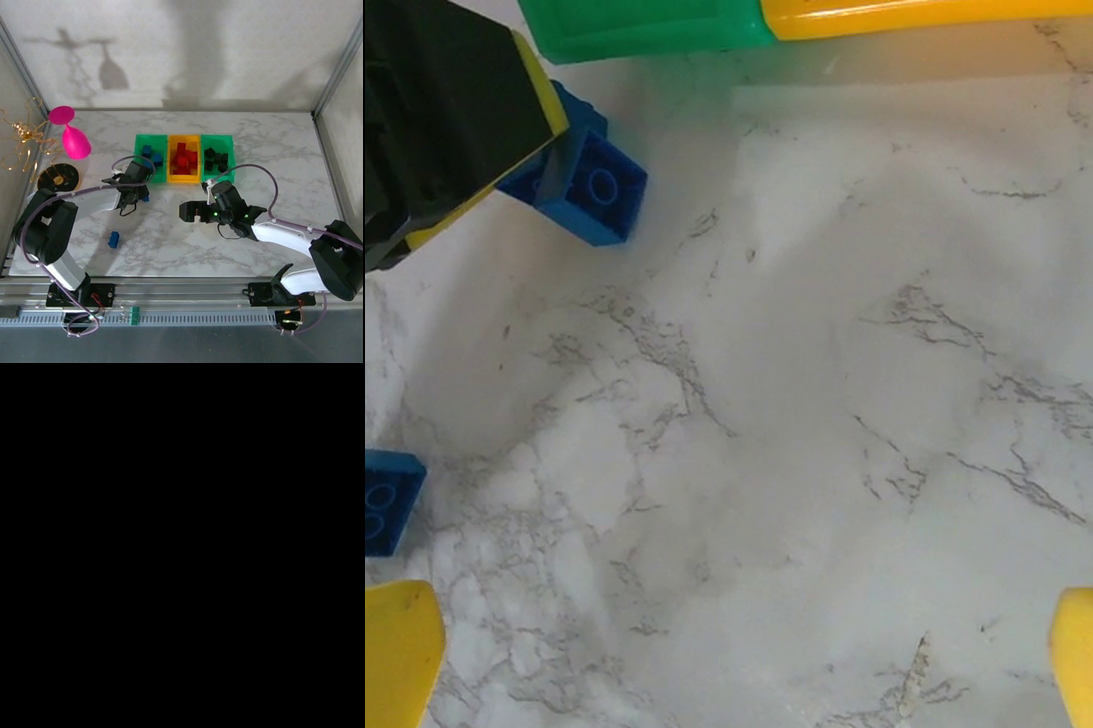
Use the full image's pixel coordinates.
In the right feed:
the lone blue lego at column 370, row 500 L/R ... Left
